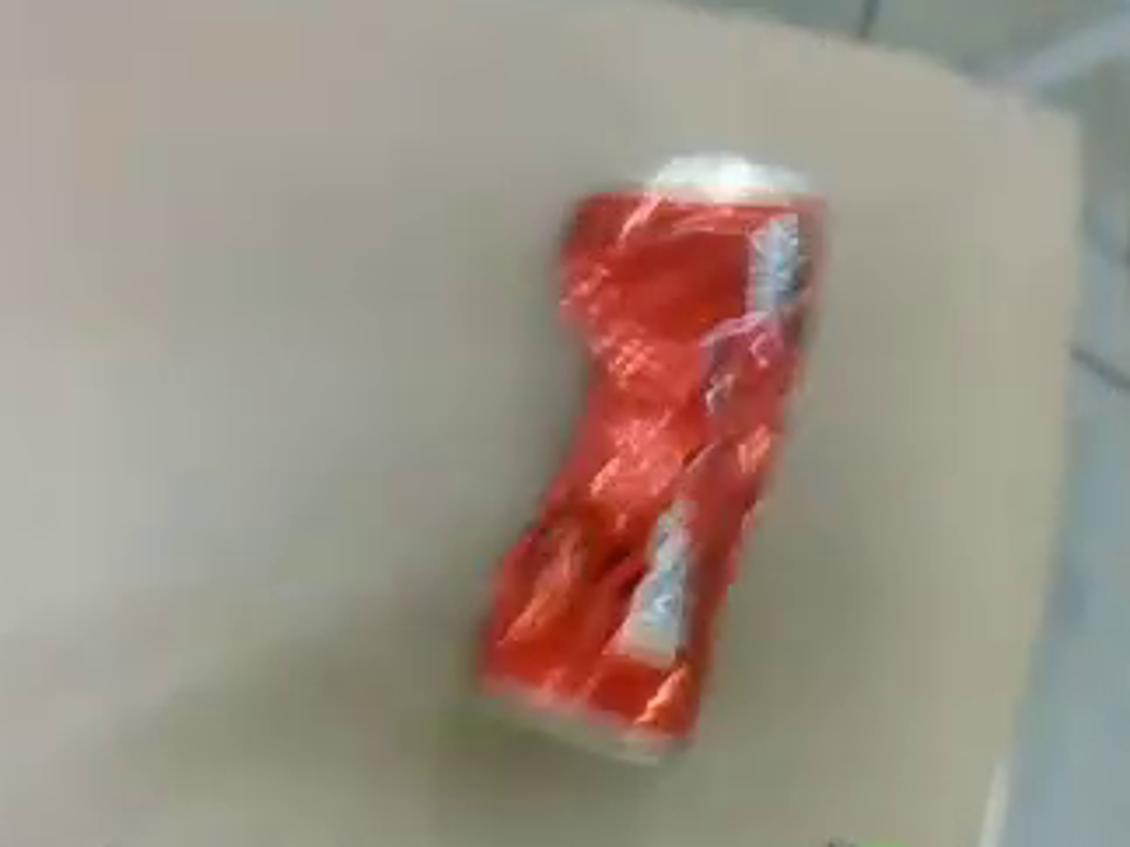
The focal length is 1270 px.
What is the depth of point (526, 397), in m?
0.299
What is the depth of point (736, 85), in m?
0.300
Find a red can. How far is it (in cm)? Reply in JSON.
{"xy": [655, 470], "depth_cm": 26.4}
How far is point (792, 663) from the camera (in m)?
0.309
